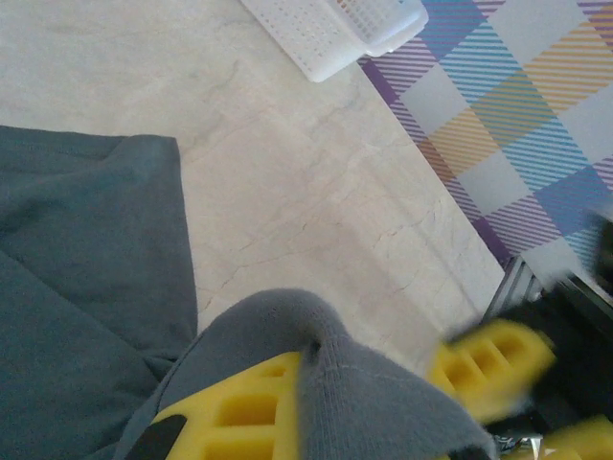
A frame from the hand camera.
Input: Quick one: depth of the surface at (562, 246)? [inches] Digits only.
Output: 23.8
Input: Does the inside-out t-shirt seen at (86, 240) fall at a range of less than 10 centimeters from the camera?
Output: no
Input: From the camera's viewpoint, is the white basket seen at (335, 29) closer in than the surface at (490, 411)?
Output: no
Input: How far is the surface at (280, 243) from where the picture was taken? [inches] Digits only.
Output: 14.9
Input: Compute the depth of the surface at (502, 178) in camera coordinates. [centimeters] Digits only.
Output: 61.9
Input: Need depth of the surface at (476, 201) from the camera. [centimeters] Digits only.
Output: 66.1
